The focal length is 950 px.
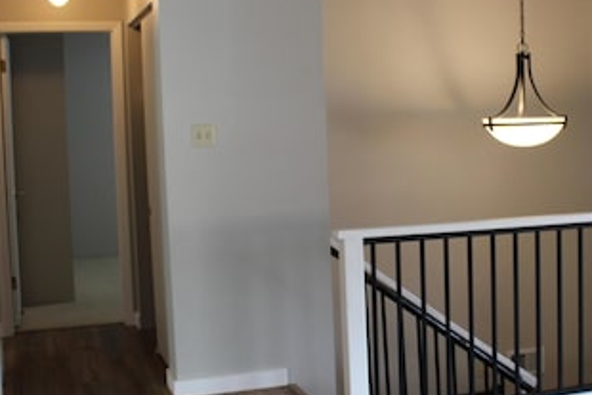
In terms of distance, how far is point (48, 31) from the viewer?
6.52 meters

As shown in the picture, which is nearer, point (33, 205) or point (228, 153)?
point (228, 153)

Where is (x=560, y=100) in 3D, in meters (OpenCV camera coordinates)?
(1.87, -0.69, 6.58)

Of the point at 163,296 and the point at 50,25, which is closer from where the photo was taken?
the point at 163,296

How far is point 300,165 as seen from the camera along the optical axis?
16.4 ft

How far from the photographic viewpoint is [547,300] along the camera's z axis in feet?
22.0

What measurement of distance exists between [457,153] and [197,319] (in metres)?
2.33

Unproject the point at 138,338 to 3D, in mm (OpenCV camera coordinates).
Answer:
(-1023, 930, 6471)

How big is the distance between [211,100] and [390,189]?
1.80 metres

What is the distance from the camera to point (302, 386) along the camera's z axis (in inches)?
200

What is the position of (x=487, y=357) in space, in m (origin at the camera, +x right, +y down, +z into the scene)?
(1.05, 0.88, 5.17)

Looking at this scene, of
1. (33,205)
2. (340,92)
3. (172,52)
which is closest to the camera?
(172,52)

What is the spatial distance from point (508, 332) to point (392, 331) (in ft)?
2.74

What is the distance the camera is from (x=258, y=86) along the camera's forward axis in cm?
493

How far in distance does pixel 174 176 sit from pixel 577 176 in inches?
125

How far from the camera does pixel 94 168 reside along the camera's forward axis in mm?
10373

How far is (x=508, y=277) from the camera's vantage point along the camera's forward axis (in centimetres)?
646

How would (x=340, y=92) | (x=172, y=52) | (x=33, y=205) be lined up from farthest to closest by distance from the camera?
(x=33, y=205) → (x=340, y=92) → (x=172, y=52)

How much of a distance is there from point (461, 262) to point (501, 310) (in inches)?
17.5

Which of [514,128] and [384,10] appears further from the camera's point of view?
[384,10]

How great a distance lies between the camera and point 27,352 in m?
6.26

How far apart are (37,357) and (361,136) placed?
242 cm
